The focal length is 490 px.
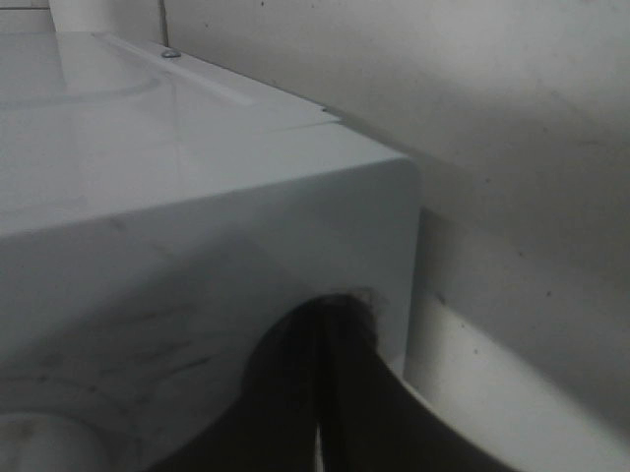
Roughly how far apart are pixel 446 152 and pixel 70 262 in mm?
90

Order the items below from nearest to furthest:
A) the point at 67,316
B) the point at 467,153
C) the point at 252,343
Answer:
the point at 67,316, the point at 252,343, the point at 467,153

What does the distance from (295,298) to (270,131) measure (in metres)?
0.042

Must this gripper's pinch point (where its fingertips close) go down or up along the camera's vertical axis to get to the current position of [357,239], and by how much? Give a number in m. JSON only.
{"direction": "up", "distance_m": 0.027}

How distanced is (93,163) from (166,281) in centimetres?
2.8

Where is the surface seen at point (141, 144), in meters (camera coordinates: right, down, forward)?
(-0.036, -0.015, 0.103)

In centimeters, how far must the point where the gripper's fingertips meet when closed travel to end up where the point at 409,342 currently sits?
4.6

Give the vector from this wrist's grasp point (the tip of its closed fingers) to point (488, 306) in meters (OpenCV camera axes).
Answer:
(0.043, -0.009, 0.004)

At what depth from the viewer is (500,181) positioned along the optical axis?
0.370ft

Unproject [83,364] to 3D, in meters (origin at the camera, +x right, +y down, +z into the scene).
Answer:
(-0.037, 0.024, 0.080)

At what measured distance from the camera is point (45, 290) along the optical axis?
2.86 inches

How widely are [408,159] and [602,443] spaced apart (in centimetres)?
7.3

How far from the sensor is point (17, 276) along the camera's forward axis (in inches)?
2.76

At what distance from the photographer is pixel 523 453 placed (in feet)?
0.408

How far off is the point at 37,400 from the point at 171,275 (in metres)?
0.028

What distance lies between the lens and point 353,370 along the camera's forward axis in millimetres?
87

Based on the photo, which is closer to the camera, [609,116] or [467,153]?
[609,116]

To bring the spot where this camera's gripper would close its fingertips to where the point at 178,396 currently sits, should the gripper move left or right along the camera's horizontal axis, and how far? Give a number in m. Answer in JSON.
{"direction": "left", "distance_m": 0.026}

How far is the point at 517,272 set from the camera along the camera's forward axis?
0.375ft

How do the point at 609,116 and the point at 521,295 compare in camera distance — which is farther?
the point at 521,295

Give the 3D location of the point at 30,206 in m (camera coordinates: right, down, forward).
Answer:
(-0.043, -0.002, 0.075)

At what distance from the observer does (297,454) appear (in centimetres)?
6.2

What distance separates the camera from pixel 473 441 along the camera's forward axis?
0.139 metres

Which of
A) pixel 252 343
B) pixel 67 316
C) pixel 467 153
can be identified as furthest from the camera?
pixel 467 153

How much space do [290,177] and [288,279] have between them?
2.0cm

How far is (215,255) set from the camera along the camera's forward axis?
8.6 centimetres
